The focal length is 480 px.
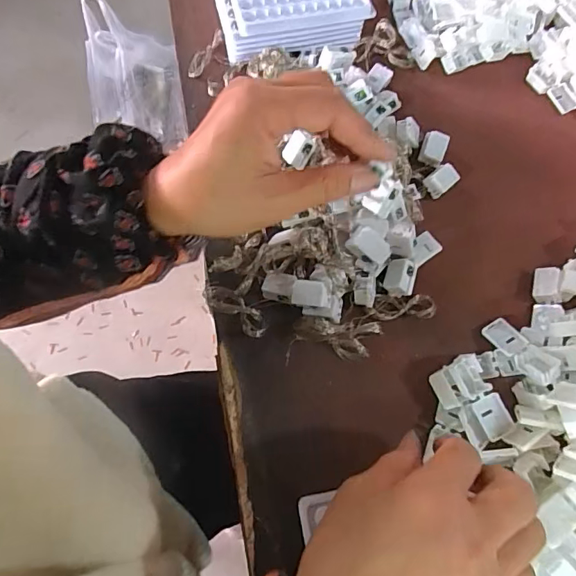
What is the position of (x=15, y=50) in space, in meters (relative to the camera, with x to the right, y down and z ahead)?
(-0.901, -0.787, 1.548)

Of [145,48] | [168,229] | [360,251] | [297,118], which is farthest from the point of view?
[145,48]

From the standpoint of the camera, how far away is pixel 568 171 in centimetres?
41.6

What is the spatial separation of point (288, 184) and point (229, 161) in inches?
1.27

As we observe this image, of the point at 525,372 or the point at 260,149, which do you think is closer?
the point at 260,149

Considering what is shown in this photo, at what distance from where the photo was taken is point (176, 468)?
43.4cm

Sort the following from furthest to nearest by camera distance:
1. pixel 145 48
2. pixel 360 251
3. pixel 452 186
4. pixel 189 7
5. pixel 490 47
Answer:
pixel 145 48 > pixel 189 7 > pixel 490 47 > pixel 452 186 > pixel 360 251

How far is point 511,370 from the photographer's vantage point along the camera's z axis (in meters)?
0.341

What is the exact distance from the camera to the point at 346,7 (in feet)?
1.413

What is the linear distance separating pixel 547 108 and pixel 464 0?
135 millimetres

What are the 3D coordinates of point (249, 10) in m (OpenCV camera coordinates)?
(-0.035, -0.256, 0.428)

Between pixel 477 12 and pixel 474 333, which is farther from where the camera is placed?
pixel 477 12

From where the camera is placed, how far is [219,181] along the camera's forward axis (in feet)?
0.772

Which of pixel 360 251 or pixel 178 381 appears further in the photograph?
pixel 178 381

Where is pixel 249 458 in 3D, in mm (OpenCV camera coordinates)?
(-26, 114, 331)

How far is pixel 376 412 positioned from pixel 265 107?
0.220 meters

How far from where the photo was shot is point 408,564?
0.701 ft

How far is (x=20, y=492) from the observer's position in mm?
217

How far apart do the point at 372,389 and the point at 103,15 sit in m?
1.000

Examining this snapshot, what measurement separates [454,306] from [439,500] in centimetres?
17.7

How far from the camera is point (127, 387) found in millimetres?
499

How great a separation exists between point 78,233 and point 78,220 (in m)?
0.010

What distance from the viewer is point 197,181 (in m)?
0.238
